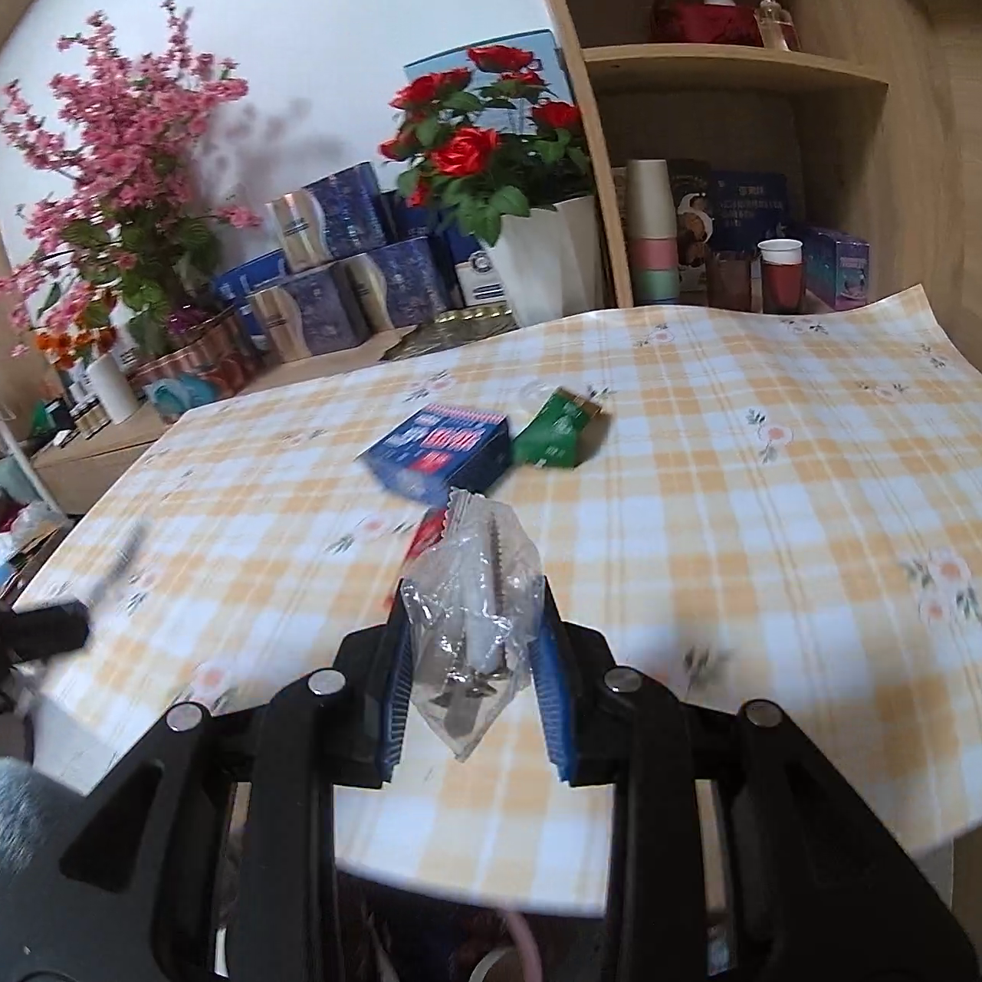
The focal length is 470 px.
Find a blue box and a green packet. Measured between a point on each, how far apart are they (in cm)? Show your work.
Blue box: pixel (444, 450), depth ≈ 34.3 cm
Green packet: pixel (556, 431), depth ≈ 34.6 cm
Difference in the image plane ≈ 8.4 cm
Depth difference = 34.6 − 34.3 = 0.3 cm
Straight-line distance = √(difference in the image plane² + depth difference²) = √(8.4² + 0.3²) = 8.4 cm
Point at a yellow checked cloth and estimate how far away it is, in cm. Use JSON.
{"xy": [778, 562], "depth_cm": 23.2}
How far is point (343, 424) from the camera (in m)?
0.516
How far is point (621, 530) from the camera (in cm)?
28.8
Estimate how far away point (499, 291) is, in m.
0.838
